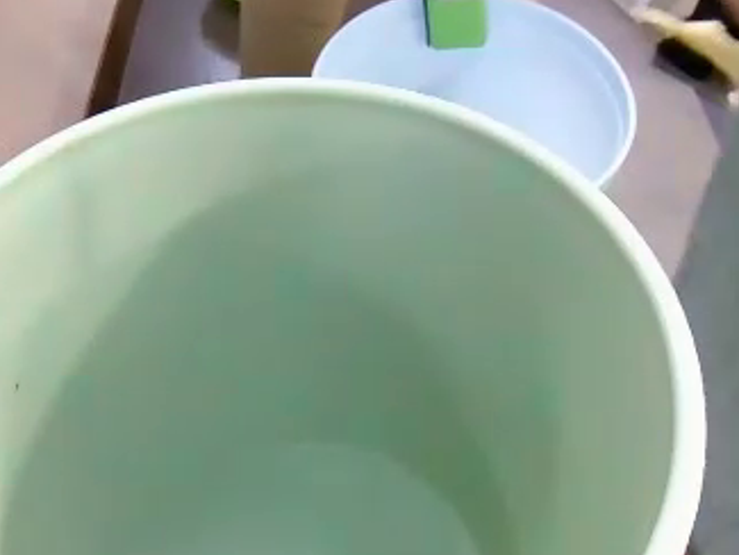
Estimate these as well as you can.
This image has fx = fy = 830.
Compute the depth of the point at (x=187, y=62) in camera coordinates. Answer in cm. No need to be exact. Digits only.
70
Camera distance of the point at (x=683, y=114) in cm? No need to be exact. Digits only.
235
how far the point at (x=187, y=62) from the point at (x=644, y=167)
Answer in cm. No need to be exact. Digits only.
173
nearer the camera? the point at (x=499, y=21) or the point at (x=628, y=176)
point at (x=499, y=21)
Work out how far the point at (x=644, y=167) is from the camera's viewpoint. Answer in cm. No need to be exact. Digits only.
217
In this picture, how far from the camera is the point at (x=235, y=14) in cm? No need to be exact. Digits only.
75
Next, the distance between the point at (x=683, y=114) and the point at (x=139, y=44). Answer in cm. No need to be exact. Digits only.
203
